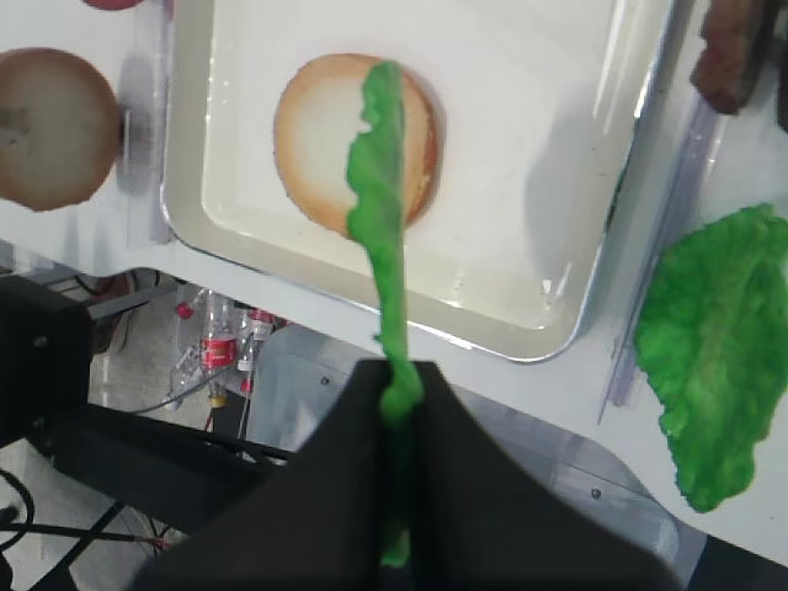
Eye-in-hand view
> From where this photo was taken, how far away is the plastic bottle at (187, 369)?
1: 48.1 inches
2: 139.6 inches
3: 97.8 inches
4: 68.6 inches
1: 48.1 inches
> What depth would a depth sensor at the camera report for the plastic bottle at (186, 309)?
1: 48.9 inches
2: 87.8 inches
1: 48.9 inches
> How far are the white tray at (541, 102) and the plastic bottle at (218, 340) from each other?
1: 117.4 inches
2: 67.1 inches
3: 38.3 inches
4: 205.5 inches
3: 38.3 inches
